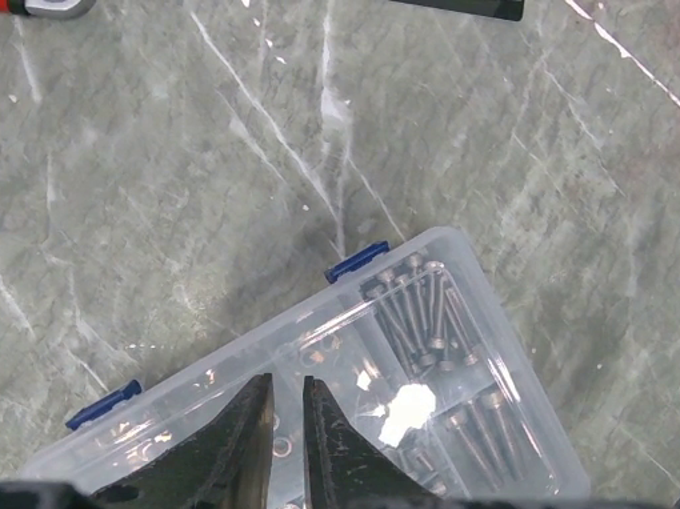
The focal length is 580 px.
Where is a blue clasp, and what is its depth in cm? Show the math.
Pixel: (131, 389)
Edges: (67, 426), (140, 384)
Apparent span = √((140 - 67)² + (426 - 384)²) = 84 px
Physical span ≈ 3.2 cm
Distance from the camera = focal length × physical span / apparent span = 580 × 3.2 / 84 = 22.1 cm
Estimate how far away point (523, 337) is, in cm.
28.2
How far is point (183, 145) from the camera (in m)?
0.260
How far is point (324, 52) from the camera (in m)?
0.262
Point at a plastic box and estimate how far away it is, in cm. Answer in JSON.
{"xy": [444, 400], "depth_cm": 26.2}
